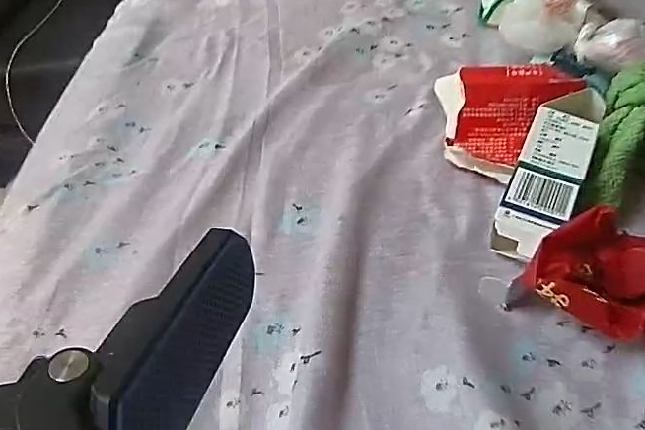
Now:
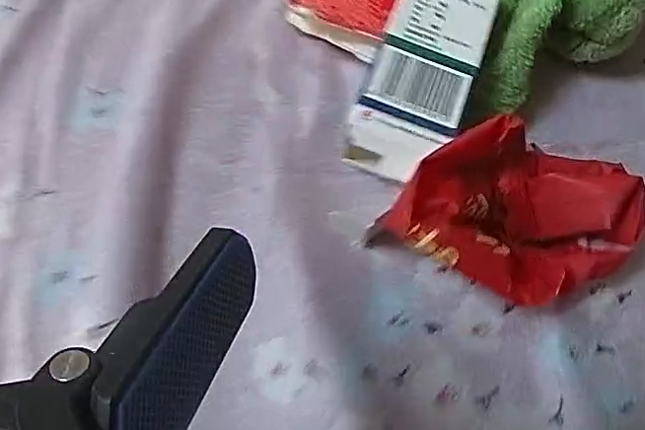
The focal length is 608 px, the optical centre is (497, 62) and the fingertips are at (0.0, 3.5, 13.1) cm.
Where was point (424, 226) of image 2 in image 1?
[545, 281]
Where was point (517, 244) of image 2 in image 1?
[613, 300]
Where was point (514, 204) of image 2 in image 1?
[609, 270]
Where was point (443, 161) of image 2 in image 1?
[557, 240]
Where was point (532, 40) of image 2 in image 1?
[622, 161]
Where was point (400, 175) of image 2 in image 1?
[529, 255]
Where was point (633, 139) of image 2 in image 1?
out of view
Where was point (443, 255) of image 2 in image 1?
[558, 302]
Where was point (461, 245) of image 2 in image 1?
[570, 293]
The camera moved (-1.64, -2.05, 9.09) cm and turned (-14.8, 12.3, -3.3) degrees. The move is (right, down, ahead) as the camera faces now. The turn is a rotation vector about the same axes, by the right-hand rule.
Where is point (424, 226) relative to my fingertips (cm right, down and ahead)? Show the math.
In image 1: (545, 281)
Lens distortion: too large to triangulate
Estimated depth ≈ 17.0 cm
Right of the camera = (x - centre x) × depth / focal length = (424 - 497) × 17.0 / 608 = -2.0 cm
Down from the camera = (y - centre y) × depth / focal length = (226 - 62) × 17.0 / 608 = 4.6 cm
Offset = (right, down, depth) - fingertips = (-2.0, 4.6, 17.0) - (0.0, 3.5, 13.1) = (-2.0, 1.1, 3.9) cm
If I closed now, would that point be between the fingertips? no
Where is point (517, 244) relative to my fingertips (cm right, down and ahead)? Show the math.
In image 1: (613, 300)
Lens distortion: too large to triangulate
Estimated depth ≈ 19.5 cm
Right of the camera ≈ 0.6 cm
Down from the camera ≈ 6.0 cm
Offset = (right, down, depth) - fingertips = (0.6, 6.0, 19.5) - (0.0, 3.5, 13.1) = (0.6, 2.5, 6.4) cm
If I closed now, would that point be between the fingertips? no
